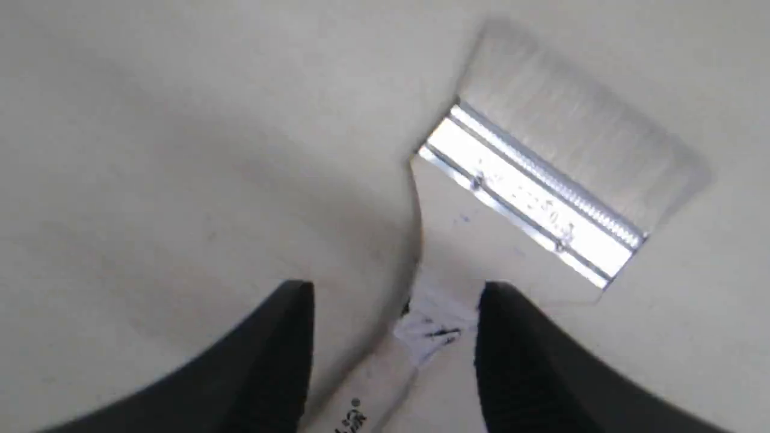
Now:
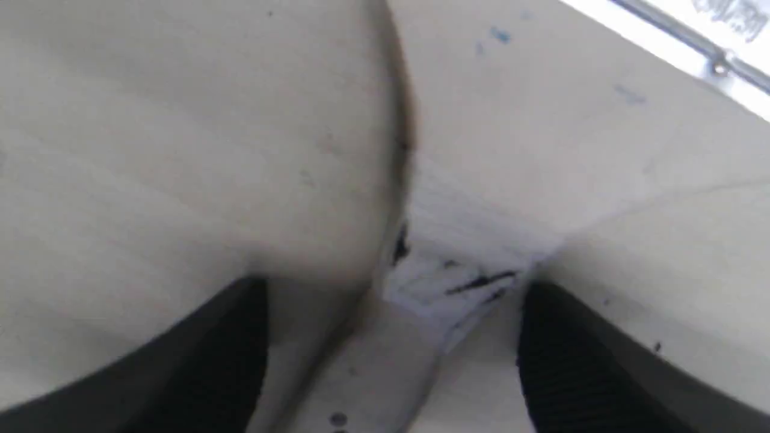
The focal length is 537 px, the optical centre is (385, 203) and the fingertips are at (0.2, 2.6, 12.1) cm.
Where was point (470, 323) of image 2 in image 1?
[434, 356]
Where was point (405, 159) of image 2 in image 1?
[415, 267]
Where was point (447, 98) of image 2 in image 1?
[438, 241]
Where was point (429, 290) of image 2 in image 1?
[416, 333]
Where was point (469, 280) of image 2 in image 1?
[436, 330]
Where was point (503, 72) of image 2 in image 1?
[465, 234]
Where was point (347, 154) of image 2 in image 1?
[385, 260]
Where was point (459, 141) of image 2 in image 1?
[441, 261]
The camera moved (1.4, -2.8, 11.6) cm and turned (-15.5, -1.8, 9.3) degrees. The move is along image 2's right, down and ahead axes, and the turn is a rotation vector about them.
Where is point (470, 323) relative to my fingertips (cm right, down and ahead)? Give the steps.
Match in image 1: (434, 356)
Lens distortion: small
With the camera's turn undone = (434, 356) rotated by (15.5, 1.8, -9.3) degrees = (461, 197)
Disparity in y = 197 - 323 = -126 px
Pixels from centre = 197 - 203 = -6 px
Depth = (focal length · move down - pixels from centre · move ahead) / disparity = (537 · (-2.8) - (-6) · 11.6) / (-126) = (-1503.6 - (-69.6)) / (-126) = -1434 / (-126) = 11.4 cm
Right of the camera = (x - centre x) · depth / focal length = (470 - 385) · 11.4 / 537 = 1.8 cm
Down from the camera = (y - centre y) · depth / focal length = (323 - 203) · 11.4 / 537 = 2.5 cm
From the fingertips = (right, down, depth) - fingertips = (1.8, 2.5, 11.4) - (0.2, 2.6, 12.1) = (1.6, -0.1, -0.7) cm
Between the fingers? yes
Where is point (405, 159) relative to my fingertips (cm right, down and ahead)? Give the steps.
Match in image 1: (415, 267)
Lens distortion: small
With the camera's turn undone = (415, 267) rotated by (15.5, 1.8, -9.3) degrees = (430, 114)
Disparity in y = 114 - 159 = -45 px
Pixels from centre = 114 - 203 = -89 px
Depth = (focal length · move down - pixels from centre · move ahead) / disparity = (537 · (-2.8) - (-89) · 11.6) / (-45) = (-1503.6 - (-1032.4)) / (-45) = -471.2 / (-45) = 10.5 cm
Right of the camera = (x - centre x) · depth / focal length = (405 - 385) · 10.5 / 537 = 0.4 cm
Down from the camera = (y - centre y) · depth / focal length = (159 - 203) · 10.5 / 537 = -0.9 cm
From the fingertips = (right, down, depth) - fingertips = (0.4, -0.9, 10.5) - (0.2, 2.6, 12.1) = (0.2, -3.5, -1.6) cm
Between the fingers? no
